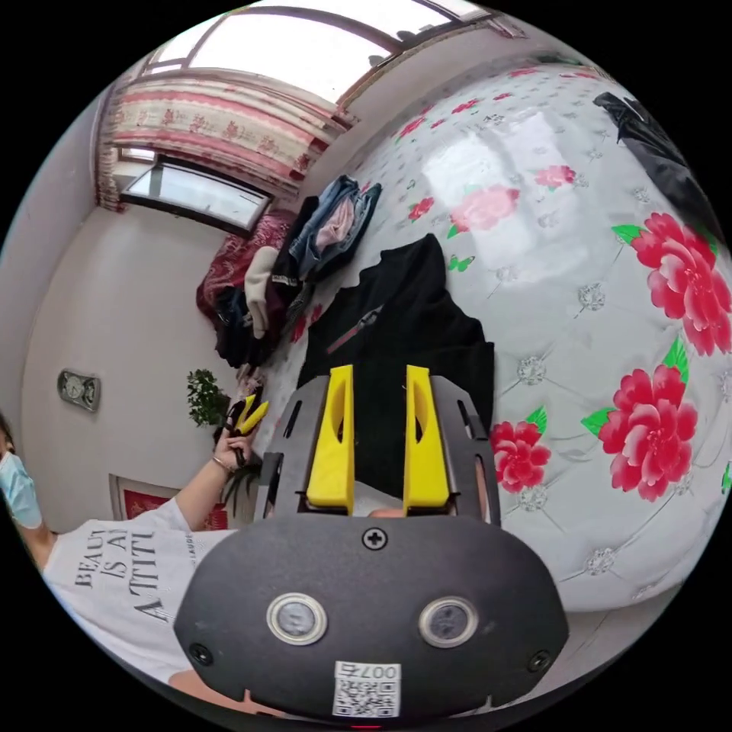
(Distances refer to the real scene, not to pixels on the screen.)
The segment joining point (235, 383) and point (257, 294) has a length of 111.8 centimetres.
The depth at point (230, 201) is 124.2 centimetres.
Of point (274, 241) and point (377, 492), the one farther from the camera is point (274, 241).
distance from point (274, 241) to point (377, 492) is roughly 180.2 centimetres
Along the camera's viewing axis, point (534, 349) is 18.2 centimetres out.
The camera sees point (235, 383) at a depth of 151.5 centimetres.
